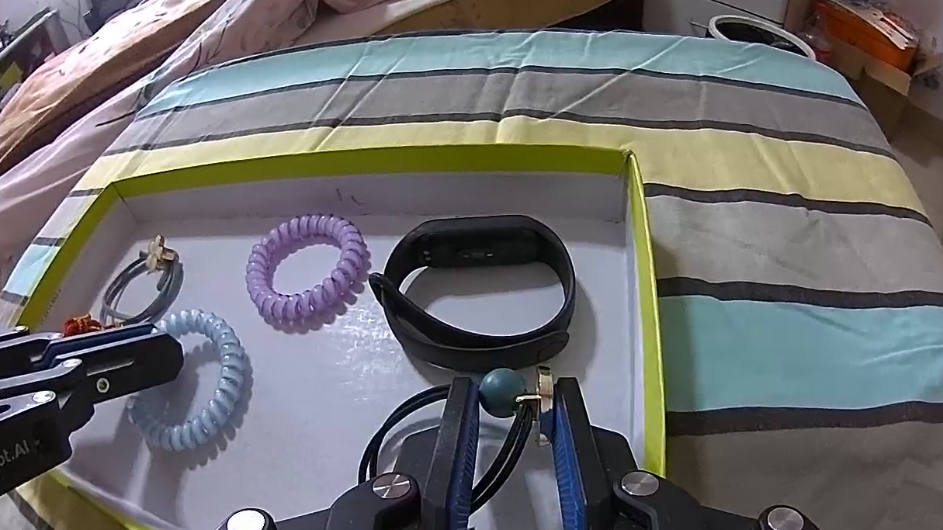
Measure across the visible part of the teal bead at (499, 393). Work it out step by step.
Physical span ≈ 1.3 cm
Opposite edges: (489, 414), (511, 370)
Span in pixels = √((511 - 489)² + (414 - 370)²) = 49 px
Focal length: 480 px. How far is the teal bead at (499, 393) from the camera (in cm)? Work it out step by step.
Distance = focal length · physical span / span in pixels = 480 · 1.3 / 49 = 12.7 cm
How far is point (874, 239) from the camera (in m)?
0.164
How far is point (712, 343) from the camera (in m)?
0.146
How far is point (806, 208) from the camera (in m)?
0.179
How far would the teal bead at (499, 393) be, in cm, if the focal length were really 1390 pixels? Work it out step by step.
Distance = focal length · physical span / span in pixels = 1390 · 1.3 / 49 = 36.9 cm
